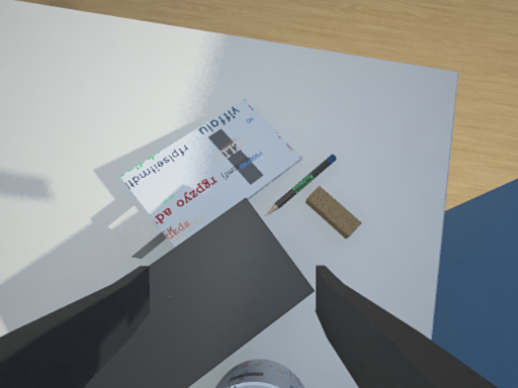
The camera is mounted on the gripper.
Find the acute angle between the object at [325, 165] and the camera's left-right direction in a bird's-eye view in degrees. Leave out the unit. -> 41
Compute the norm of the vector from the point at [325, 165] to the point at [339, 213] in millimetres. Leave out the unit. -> 59
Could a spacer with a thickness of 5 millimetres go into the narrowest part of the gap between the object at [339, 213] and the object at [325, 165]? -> Yes
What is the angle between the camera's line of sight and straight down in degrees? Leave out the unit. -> 15
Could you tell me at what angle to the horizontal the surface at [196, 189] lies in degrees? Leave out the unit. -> 12
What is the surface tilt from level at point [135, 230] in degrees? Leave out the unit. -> 0
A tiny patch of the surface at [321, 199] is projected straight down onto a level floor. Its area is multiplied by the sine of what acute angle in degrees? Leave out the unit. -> 90
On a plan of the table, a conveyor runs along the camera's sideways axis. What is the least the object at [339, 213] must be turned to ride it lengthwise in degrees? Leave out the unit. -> 44
